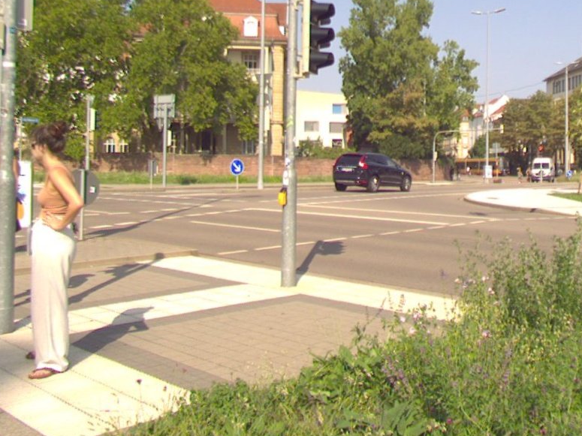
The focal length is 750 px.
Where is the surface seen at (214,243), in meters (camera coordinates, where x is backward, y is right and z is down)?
(-13.20, -1.26, 0.41)

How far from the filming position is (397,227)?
15.3 metres

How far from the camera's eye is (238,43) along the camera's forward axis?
72924 millimetres

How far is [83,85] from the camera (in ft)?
272

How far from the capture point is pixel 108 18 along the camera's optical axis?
223ft

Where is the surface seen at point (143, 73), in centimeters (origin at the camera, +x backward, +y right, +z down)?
(-6615, -1249, -1213)

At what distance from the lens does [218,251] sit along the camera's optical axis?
1227cm

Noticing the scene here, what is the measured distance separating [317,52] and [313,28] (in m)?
0.27

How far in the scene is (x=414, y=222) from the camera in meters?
16.5

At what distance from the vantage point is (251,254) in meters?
11.5

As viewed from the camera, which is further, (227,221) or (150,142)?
(150,142)

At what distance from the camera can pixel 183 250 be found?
37.9 ft

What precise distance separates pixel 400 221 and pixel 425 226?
915 mm

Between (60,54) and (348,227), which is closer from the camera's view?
(348,227)

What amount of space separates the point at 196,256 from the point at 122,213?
30.5 ft

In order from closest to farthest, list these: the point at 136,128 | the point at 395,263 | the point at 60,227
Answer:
1. the point at 60,227
2. the point at 395,263
3. the point at 136,128

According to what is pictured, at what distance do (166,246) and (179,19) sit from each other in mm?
60254

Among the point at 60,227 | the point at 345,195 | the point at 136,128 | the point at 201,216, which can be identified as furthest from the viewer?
the point at 136,128

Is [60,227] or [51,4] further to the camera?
[51,4]

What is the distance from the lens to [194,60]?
69191 millimetres

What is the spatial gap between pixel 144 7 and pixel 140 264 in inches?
2552

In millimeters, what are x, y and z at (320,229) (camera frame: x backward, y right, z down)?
(-15255, 622, 218)

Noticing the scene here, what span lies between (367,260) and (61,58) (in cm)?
6249
